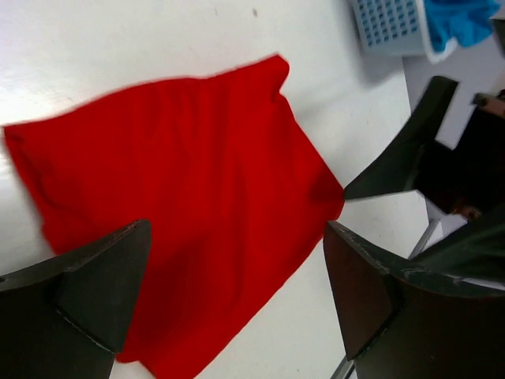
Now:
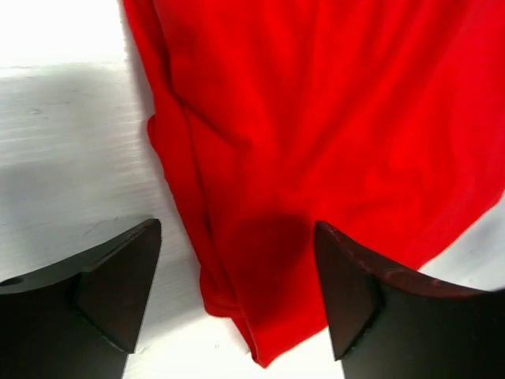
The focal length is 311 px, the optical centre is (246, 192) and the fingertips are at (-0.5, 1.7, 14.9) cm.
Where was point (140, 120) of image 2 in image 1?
[35, 228]
